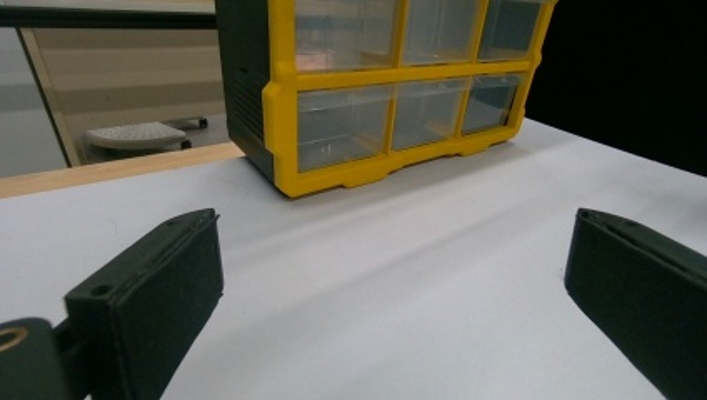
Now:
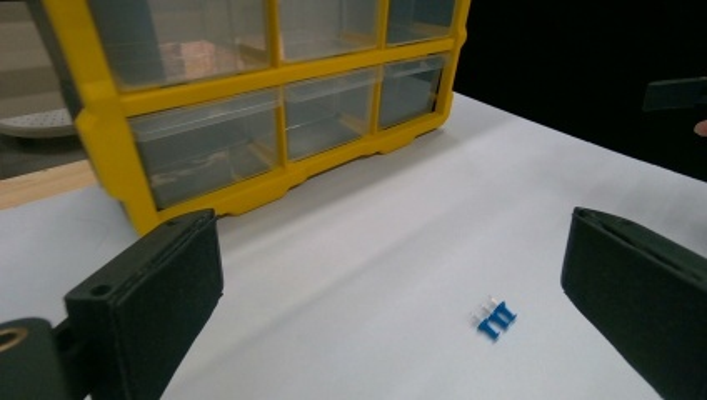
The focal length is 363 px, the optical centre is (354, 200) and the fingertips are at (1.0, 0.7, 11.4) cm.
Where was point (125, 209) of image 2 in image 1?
[269, 171]
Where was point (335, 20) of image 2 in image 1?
[432, 42]
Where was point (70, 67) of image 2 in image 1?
[271, 49]
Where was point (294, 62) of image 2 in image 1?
[409, 65]
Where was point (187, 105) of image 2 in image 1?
[334, 89]
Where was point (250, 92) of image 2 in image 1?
[376, 85]
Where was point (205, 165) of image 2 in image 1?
[326, 147]
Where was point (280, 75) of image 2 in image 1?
[398, 74]
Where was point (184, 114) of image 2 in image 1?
[331, 94]
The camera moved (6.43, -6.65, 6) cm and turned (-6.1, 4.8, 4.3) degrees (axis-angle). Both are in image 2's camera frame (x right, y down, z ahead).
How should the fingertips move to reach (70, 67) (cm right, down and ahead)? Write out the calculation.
Match in image 1: (271, 49)
Lens distortion: small
With the camera's turn undone = (271, 49) rotated by (6.1, -4.8, -4.3) degrees = (219, 5)
Parallax in x = 219 − 70 = 149 px
Pixels from centre = 219 − 354 = -135 px
Depth = (focal length × move right − pixels from centre × move ahead) / parallax = (363 × 6.43 − (-135) × 6) / 149 = (2334.09 − (-810)) / 149 = 3144.09 / 149 = 21.1 cm
Right of the camera = (x − centre x) × depth / focal length = (70 − 354) × 21.1 / 363 = -16.5 cm
Down from the camera = (y − centre y) × depth / focal length = (67 − 200) × 21.1 / 363 = -7.7 cm
Offset = (right, down, depth) − fingertips = (-16.5, -7.7, 21.1) − (1.0, 0.7, 11.4) = (-17.5, -8.4, 9.7) cm
Between the fingers? no
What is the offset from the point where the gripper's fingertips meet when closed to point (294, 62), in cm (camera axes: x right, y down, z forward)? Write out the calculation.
Match in image 1: (409, 65)
Lens distortion: small
With the camera's turn undone = (409, 65) rotated by (6.1, -4.8, -4.3) degrees = (368, 18)
Parallax in x = 368 − 294 = 74 px
Pixels from centre = 368 − 354 = 14 px
Depth = (focal length × move right − pixels from centre × move ahead) / parallax = (363 × 6.43 − 14 × 6) / 74 = (2334.09 − 84) / 74 = 2250.09 / 74 = 30.4 cm
Right of the camera = (x − centre x) × depth / focal length = (294 − 354) × 30.4 / 363 = -5.0 cm
Down from the camera = (y − centre y) × depth / focal length = (62 − 200) × 30.4 / 363 = -11.6 cm
Offset = (right, down, depth) − fingertips = (-5.0, -11.6, 30.4) − (1.0, 0.7, 11.4) = (-6.0, -12.3, 19.0) cm
Between the fingers? no
